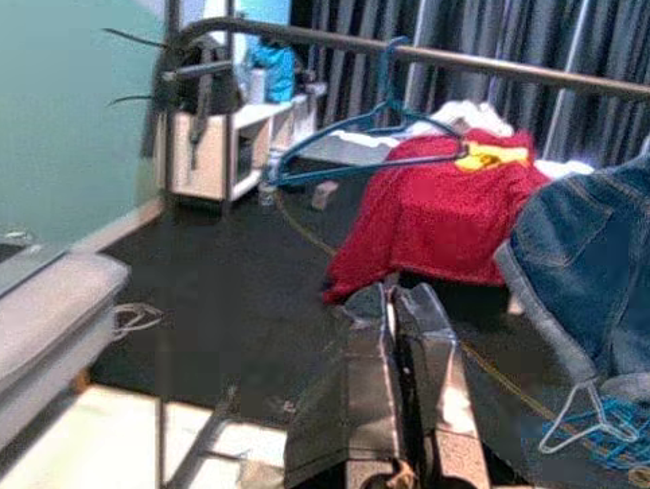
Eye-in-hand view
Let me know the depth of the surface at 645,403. That's 612 mm.
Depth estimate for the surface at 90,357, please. About 1231 mm.
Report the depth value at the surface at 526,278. Close to 736 mm.
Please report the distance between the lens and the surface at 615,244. The depth is 652 mm.
